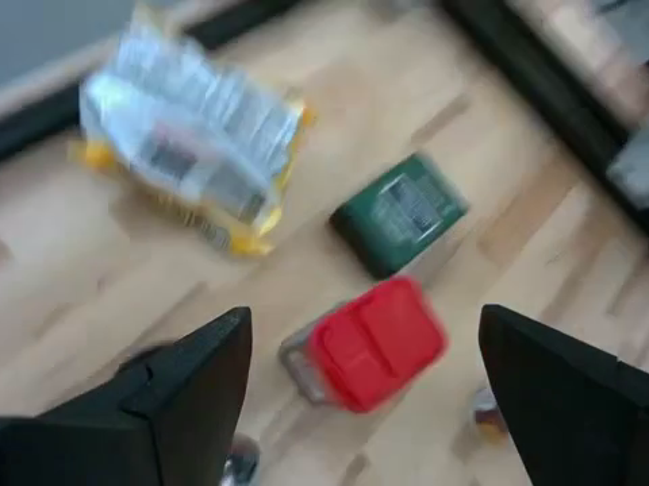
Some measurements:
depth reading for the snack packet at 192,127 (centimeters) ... 25.5
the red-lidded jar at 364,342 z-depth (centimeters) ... 21.1
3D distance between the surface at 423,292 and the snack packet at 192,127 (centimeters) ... 19.4
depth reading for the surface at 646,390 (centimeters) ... 6.3
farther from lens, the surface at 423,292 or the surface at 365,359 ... surface at 423,292
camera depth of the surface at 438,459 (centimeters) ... 28.8
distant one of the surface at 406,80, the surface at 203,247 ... surface at 406,80
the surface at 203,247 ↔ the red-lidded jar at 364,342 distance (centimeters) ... 13.0
